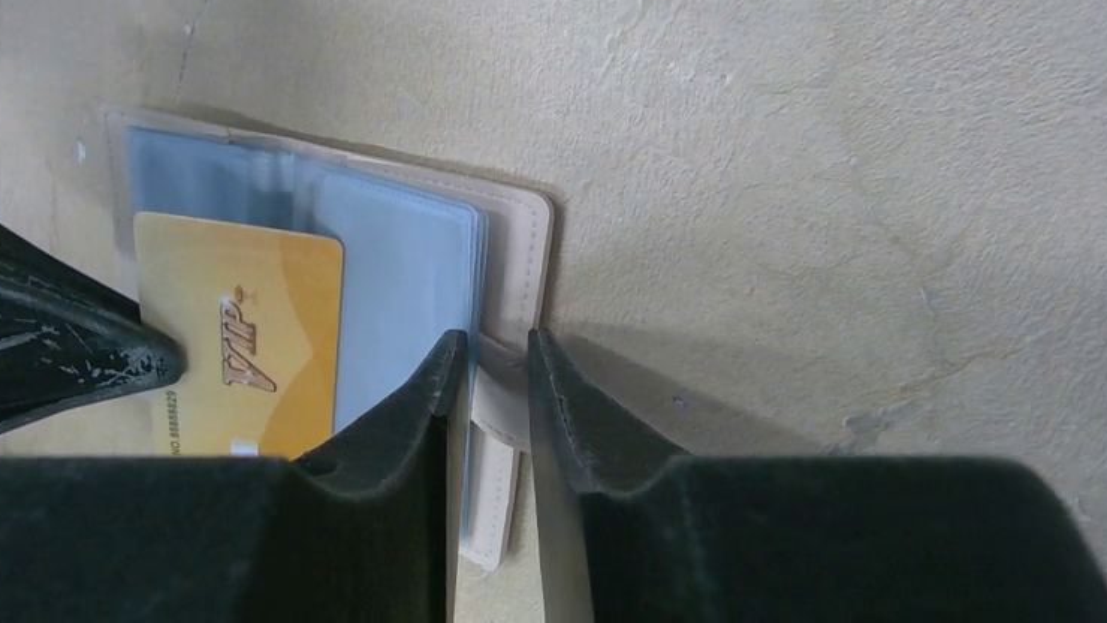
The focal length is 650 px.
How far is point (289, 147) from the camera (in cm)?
17.8
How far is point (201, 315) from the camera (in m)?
0.18
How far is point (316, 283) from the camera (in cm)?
17.5
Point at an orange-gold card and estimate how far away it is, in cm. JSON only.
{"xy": [238, 282], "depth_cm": 17.7}
